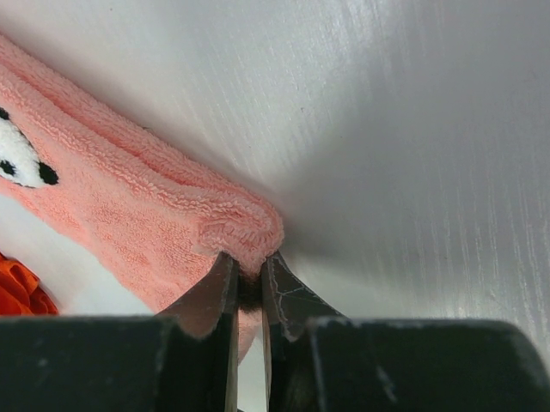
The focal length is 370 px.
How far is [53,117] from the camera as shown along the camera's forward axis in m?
0.139

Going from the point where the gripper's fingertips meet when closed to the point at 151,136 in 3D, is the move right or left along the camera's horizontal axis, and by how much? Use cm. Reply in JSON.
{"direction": "left", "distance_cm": 3.7}

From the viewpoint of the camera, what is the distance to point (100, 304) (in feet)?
1.246

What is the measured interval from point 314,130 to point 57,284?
0.439m

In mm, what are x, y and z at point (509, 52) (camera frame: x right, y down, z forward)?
(44, -29, 73)

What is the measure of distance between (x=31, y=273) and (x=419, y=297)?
49.3cm

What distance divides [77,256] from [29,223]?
0.057 meters

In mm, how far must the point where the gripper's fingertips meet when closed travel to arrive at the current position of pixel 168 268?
52

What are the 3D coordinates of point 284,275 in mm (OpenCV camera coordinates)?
(2, 20, 106)

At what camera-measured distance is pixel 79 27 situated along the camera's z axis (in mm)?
124

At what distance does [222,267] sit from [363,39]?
0.072 metres

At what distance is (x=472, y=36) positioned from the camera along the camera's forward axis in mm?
73

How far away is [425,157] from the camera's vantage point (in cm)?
9.5

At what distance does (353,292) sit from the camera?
5.77 inches

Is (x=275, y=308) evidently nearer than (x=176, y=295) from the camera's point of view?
Yes

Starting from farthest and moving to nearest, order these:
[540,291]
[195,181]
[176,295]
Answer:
[176,295]
[195,181]
[540,291]

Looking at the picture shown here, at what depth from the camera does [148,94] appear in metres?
0.130

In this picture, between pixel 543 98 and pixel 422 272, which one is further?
pixel 422 272

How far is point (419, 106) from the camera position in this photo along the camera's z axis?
0.087 meters

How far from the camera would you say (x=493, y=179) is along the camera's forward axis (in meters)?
0.090

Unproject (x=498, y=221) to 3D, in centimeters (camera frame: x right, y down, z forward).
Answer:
(5.6, 0.4, 9.7)

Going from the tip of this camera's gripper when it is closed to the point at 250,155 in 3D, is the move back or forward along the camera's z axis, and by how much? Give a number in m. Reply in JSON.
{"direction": "back", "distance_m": 0.025}

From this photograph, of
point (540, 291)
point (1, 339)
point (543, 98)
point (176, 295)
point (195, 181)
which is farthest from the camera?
point (176, 295)

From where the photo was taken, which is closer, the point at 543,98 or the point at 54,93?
the point at 543,98

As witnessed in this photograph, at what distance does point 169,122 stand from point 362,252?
8.3 centimetres

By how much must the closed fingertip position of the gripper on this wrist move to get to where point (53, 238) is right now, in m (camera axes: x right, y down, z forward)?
(-0.178, 0.010, 0.155)
